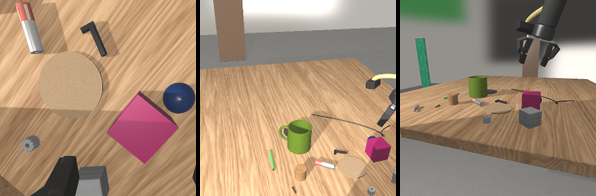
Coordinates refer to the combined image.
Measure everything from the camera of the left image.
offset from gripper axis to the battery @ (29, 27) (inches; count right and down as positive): (-5.2, -2.6)
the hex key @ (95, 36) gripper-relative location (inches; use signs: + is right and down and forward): (-1.7, -2.2, 7.0)
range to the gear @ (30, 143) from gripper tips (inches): 8.6
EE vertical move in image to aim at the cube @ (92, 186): down
